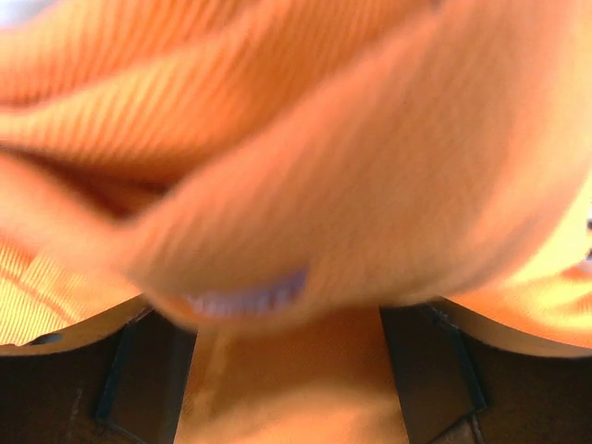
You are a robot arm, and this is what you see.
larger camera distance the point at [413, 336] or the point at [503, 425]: the point at [413, 336]
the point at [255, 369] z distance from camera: 12.9 cm
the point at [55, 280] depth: 13.1 cm
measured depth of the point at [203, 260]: 8.5 cm
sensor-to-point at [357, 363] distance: 12.7 cm
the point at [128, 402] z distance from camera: 7.8 cm
